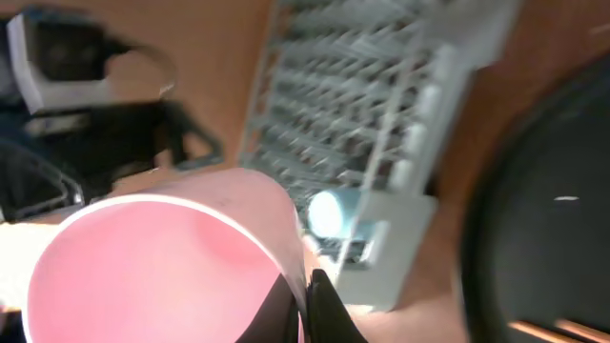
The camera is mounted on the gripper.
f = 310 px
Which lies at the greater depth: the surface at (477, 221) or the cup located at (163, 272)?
That would be the surface at (477, 221).
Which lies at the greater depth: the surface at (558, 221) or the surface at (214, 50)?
That would be the surface at (214, 50).
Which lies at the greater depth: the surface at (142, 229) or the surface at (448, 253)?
That would be the surface at (448, 253).
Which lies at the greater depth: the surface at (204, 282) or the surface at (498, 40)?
That would be the surface at (498, 40).
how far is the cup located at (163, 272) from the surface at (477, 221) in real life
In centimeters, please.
Straight line: 28.9 centimetres.
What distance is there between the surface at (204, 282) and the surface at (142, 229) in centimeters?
Estimated: 3.8 centimetres.
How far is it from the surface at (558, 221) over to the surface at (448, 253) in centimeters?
Best guess: 11.1 centimetres.
